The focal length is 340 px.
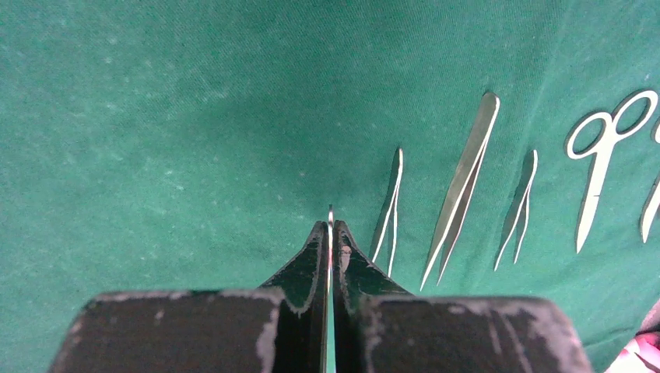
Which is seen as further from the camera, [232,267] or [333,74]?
[232,267]

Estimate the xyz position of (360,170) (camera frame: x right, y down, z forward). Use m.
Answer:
(0.011, -0.008, 0.148)

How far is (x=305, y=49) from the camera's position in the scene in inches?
4.40

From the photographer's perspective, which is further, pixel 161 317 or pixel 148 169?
pixel 148 169

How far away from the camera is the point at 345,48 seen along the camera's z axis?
0.116 m

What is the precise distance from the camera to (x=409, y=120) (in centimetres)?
14.0

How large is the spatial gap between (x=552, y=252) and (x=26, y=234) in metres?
0.302

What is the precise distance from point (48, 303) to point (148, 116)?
3.93 inches

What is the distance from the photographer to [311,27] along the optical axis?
0.108 m

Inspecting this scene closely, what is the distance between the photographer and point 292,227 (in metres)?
0.157

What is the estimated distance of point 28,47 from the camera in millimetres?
91

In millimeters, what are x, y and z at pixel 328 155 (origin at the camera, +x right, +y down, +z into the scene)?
(-3, -13, 139)

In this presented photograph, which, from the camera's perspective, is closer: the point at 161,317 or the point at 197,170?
the point at 161,317

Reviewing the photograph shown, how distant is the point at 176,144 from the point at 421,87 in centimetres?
9.5

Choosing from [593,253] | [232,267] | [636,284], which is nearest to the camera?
[232,267]

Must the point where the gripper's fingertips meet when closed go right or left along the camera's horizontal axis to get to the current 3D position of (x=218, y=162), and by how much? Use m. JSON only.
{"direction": "left", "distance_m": 0.042}

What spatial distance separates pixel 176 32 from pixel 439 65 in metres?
0.093

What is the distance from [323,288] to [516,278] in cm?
23.1

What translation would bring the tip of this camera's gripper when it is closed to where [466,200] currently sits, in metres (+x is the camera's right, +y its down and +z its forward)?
(0.072, -0.011, 0.031)

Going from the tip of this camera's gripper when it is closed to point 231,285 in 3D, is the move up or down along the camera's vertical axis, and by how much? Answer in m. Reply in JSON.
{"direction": "down", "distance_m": 0.030}

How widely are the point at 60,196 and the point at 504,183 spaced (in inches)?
7.86

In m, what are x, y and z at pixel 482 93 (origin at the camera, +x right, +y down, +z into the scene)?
(0.063, -0.040, 0.143)

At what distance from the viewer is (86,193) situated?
11.9 cm

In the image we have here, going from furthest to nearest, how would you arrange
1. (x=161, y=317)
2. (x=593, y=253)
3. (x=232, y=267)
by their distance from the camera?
(x=593, y=253) → (x=232, y=267) → (x=161, y=317)

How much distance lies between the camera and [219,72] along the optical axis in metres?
0.108

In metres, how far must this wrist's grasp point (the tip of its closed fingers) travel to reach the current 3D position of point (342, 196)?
0.016

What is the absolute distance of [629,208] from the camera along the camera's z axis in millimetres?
242
